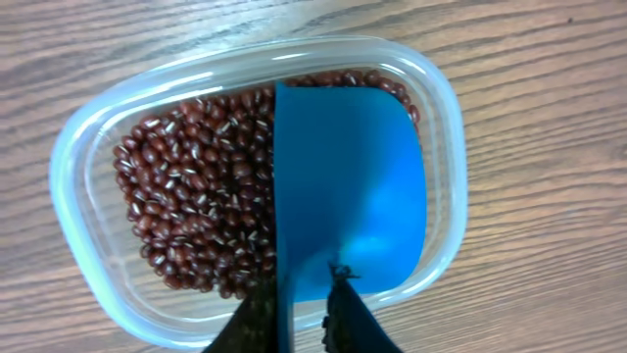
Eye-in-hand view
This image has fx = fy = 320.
is the gripper right of the blue scoop located at [347, 186]
Reply YES or NO.
Answer: NO
Could you work out the full three-part move from my fingertips to the red-brown beans located at [196, 197] in cm? Use signs: + is right and up and forward.
Answer: -4.9, 0.6, 4.7
wrist view, fingers at the blue scoop located at [347, 186], up or down?
Answer: up
How far away from the viewer does the blue scoop located at [347, 186] sit in cm?
Answer: 10.0
